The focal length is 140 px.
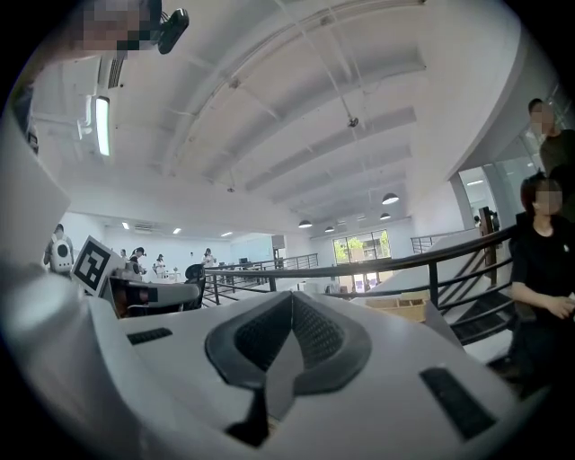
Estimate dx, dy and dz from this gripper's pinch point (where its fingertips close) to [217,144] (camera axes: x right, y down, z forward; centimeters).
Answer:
(-169.2, -189.1, 244.3)

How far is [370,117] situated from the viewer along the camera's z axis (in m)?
2.33

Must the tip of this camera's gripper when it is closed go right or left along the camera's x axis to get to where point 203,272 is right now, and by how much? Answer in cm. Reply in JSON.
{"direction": "left", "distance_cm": 102.0}

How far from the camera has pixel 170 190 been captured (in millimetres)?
2774

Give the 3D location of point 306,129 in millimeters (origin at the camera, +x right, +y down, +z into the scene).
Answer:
(307, -2194, 2712)

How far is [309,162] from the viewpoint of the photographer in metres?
3.59

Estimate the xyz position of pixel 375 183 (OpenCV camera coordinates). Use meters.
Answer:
(3.326, -1.712, 4.904)

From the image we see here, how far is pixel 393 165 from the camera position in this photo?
12.513 ft

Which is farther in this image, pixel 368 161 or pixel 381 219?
pixel 381 219

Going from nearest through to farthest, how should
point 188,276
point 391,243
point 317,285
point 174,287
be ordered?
point 174,287 → point 188,276 → point 391,243 → point 317,285

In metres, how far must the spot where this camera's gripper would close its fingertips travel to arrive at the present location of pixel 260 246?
5.97

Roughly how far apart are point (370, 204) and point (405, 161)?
2553mm

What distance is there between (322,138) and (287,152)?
98.9 cm

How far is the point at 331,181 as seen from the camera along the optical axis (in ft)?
15.28

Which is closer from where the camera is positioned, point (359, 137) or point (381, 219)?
point (359, 137)

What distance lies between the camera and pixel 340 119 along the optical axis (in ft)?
8.07

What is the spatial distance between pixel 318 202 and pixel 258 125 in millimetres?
4461

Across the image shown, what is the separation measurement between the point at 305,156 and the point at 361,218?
13.436 ft

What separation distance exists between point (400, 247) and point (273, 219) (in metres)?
5.93

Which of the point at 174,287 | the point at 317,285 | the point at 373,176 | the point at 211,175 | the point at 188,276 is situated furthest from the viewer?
the point at 317,285

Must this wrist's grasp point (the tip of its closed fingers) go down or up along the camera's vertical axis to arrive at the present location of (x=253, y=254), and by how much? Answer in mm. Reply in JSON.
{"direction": "down", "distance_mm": 1219}

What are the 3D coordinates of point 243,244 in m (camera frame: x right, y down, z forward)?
(-2.354, 0.895, 6.084)

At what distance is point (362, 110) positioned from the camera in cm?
215.5

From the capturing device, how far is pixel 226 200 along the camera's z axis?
425.1 cm

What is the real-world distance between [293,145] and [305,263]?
489.7cm

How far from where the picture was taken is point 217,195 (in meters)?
3.99

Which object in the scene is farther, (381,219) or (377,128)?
(381,219)
